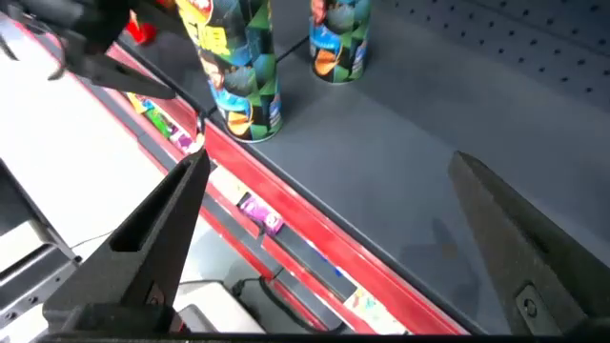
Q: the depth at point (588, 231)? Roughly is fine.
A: Somewhere near 0.27 m.
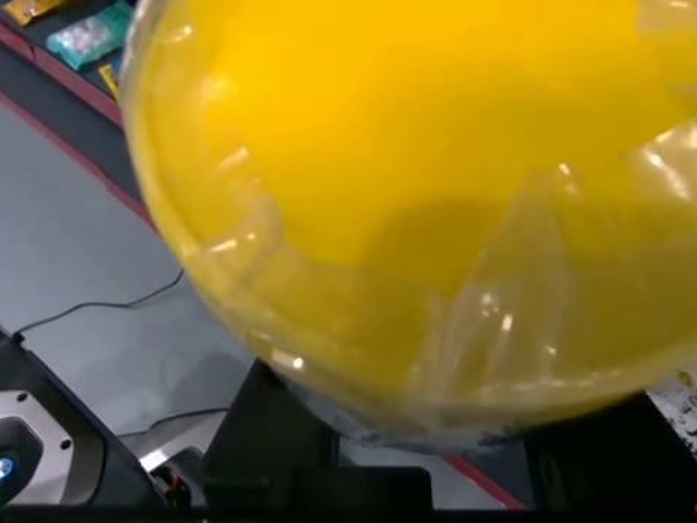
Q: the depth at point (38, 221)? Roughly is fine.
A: Somewhere near 1.48 m.
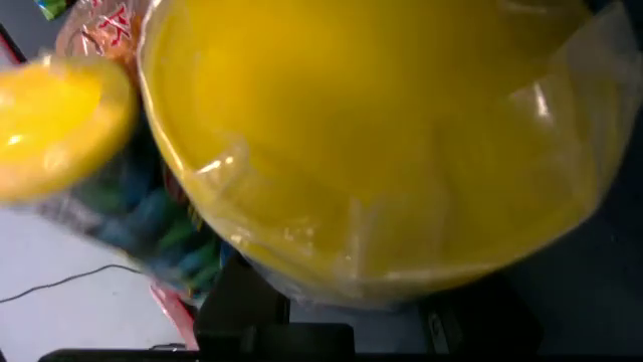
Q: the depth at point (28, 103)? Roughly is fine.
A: Somewhere near 0.11 m.
